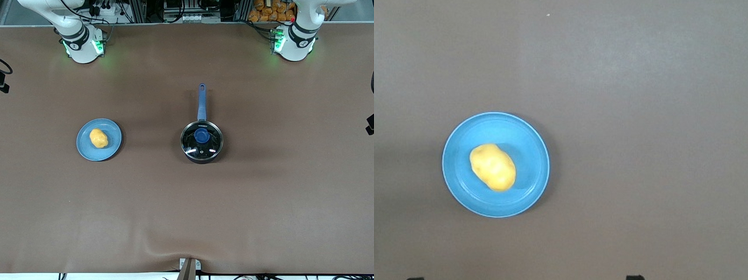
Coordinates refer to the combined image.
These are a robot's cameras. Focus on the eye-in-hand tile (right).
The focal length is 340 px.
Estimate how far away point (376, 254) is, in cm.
68.3
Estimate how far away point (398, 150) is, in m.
0.642
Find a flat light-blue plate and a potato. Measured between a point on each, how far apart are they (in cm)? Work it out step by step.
Flat light-blue plate: at (529, 179), depth ≈ 63.1 cm
Potato: at (493, 167), depth ≈ 57.6 cm
Difference across the image ≈ 6.3 cm
Depth difference = 63.1 − 57.6 = 5.5 cm
Total distance = √(difference across the image² + depth difference²) = √(6.3² + 5.5²) = 8.4 cm
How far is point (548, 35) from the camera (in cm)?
59.1
